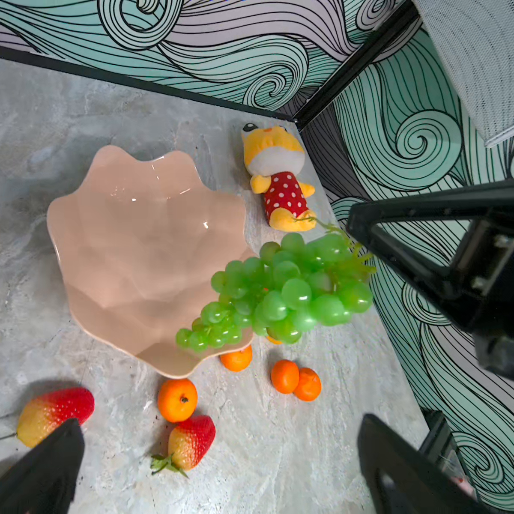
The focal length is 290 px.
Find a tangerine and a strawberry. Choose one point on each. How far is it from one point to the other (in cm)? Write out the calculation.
Tangerine: pixel (178, 391), depth ≈ 30.4 cm
Strawberry: pixel (192, 434), depth ≈ 29.5 cm
Offset in the image plane ≈ 4.0 cm
Depth offset = 30.4 - 29.5 = 0.9 cm
Total distance = √(offset in the image plane² + depth offset²) = √(4.0² + 0.9²) = 4.1 cm
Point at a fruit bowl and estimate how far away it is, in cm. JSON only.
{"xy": [144, 231], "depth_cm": 36.7}
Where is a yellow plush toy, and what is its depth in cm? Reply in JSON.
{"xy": [275, 154], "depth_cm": 48.9}
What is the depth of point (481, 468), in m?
0.599
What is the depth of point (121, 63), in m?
0.463
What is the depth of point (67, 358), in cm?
28.4
